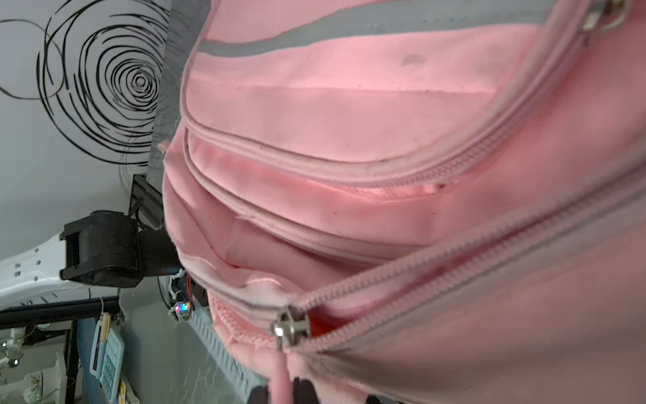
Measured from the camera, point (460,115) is 90 mm away.
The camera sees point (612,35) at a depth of 82 mm.
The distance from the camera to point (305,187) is 129 mm.
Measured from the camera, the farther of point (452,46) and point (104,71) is point (104,71).
